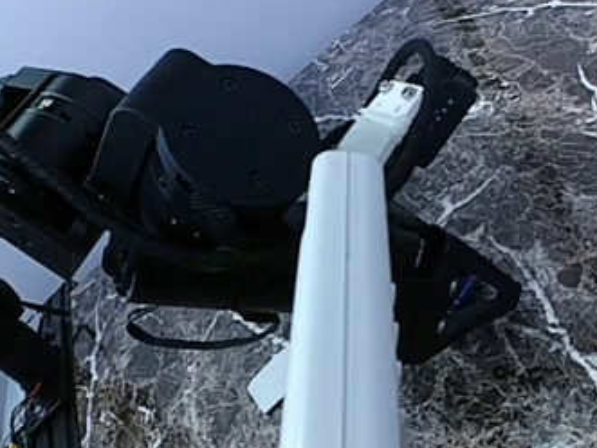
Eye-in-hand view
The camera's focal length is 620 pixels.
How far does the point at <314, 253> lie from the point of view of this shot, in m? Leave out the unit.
0.11
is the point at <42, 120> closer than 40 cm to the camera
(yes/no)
yes
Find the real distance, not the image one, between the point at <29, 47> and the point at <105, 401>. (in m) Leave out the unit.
0.49
